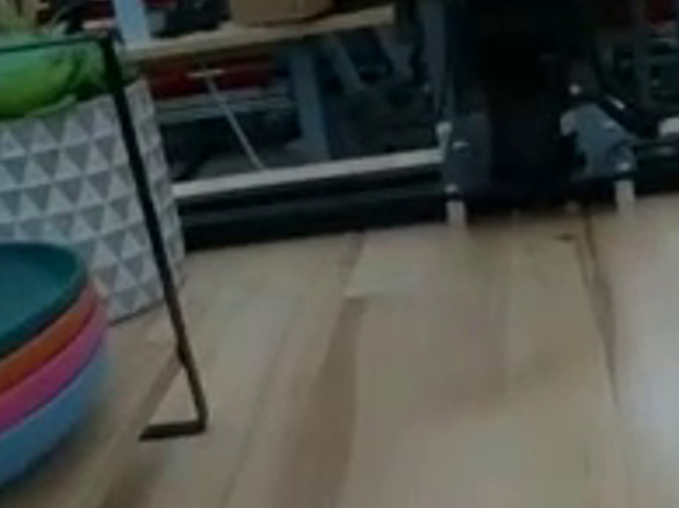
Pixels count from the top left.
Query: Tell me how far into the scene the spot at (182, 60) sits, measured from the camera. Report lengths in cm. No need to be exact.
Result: Depth: 270 cm.
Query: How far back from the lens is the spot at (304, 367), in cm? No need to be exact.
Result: Somewhere near 56 cm.
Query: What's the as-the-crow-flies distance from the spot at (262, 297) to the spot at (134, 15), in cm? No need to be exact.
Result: About 229 cm, straight-line.
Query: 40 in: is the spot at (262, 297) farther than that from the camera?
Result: no
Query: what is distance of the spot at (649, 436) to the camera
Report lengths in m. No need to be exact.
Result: It's roughly 0.44 m from the lens.
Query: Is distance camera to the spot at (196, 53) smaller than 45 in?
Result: no
